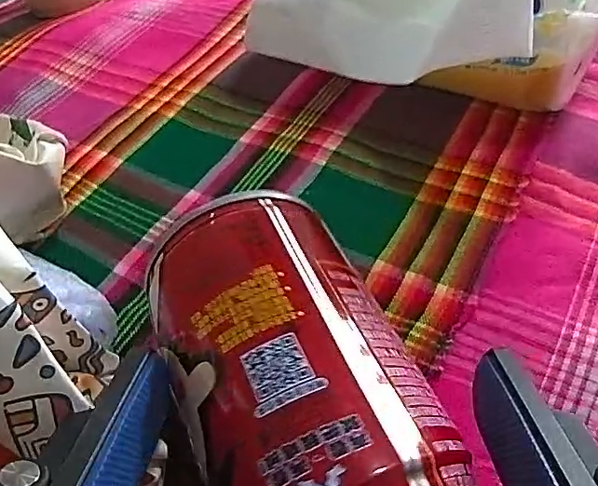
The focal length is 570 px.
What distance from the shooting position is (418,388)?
10.2 cm

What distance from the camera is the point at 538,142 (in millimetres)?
199

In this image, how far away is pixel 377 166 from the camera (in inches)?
7.99

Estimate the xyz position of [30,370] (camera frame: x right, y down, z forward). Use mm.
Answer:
(-50, 24, 97)

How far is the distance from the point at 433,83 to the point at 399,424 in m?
0.163

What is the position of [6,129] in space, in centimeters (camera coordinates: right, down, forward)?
(-12.1, -4.5, 21.2)

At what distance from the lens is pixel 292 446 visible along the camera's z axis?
0.092 metres

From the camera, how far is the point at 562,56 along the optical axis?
18.3 cm

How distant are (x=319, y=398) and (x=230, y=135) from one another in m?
0.152

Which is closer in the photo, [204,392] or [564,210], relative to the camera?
[204,392]

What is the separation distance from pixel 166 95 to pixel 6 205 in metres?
0.102

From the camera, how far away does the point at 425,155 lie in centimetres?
20.3

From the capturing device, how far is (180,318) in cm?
11.8

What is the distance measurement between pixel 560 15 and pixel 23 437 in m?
0.202

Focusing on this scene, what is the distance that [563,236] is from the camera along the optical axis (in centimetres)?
17.1

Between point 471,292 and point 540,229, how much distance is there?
35 millimetres

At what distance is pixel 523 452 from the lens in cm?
8.7

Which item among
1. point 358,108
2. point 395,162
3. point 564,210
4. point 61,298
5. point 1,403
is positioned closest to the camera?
point 1,403

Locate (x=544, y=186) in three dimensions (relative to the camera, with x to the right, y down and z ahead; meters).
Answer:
(0.084, -0.019, 0.185)

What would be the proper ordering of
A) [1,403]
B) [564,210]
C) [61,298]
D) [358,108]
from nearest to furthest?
1. [1,403]
2. [61,298]
3. [564,210]
4. [358,108]

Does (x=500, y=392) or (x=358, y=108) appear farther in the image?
(x=358, y=108)

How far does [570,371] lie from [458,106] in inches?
4.65

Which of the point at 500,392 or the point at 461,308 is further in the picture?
the point at 461,308
